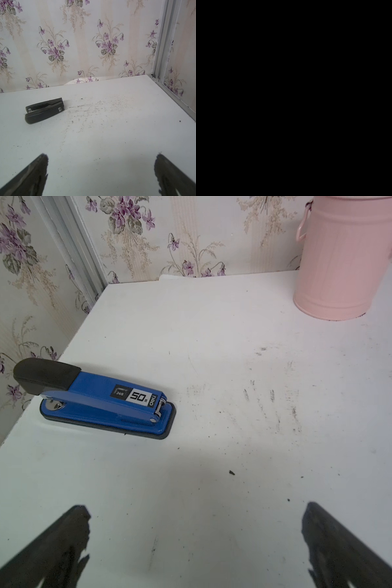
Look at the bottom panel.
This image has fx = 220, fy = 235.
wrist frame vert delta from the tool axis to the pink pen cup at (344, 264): Up by 9 cm.
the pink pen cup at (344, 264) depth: 23 cm.
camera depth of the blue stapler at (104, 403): 20 cm.
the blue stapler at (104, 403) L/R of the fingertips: Left.
